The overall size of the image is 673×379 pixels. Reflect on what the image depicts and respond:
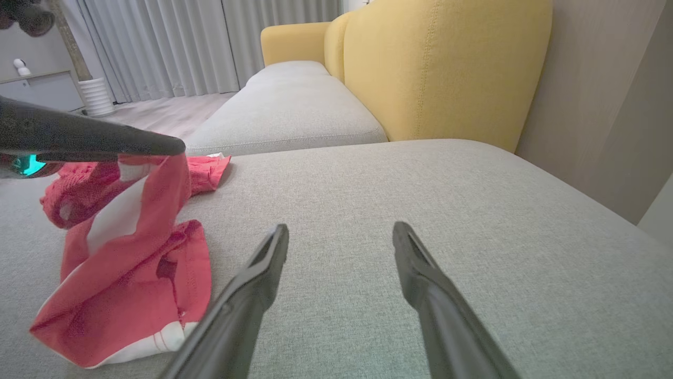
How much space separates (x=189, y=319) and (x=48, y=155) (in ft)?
0.42

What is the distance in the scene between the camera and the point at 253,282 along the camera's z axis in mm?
80

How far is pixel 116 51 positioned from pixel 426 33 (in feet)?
13.68

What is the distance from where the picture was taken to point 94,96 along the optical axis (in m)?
2.65

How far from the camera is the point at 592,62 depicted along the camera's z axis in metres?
0.47

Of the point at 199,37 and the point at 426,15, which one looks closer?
the point at 426,15

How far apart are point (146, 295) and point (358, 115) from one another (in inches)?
27.47

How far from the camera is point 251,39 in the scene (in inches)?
127.47

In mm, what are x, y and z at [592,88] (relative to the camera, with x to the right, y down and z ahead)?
(502, -240, 484)

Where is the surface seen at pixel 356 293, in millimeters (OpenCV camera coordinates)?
(16, 66, 203)

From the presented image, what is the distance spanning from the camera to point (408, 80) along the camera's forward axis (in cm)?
60.0

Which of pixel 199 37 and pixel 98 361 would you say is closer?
pixel 98 361

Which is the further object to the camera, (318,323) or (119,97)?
(119,97)

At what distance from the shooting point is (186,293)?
0.643 ft

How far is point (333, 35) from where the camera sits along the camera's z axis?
5.799 feet

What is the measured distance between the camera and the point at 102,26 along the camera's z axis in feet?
9.50

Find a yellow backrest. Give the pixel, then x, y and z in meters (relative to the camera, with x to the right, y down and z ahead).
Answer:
(447, 69), at (0.235, -0.301, 0.546)

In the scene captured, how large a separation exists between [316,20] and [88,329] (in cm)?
394.4
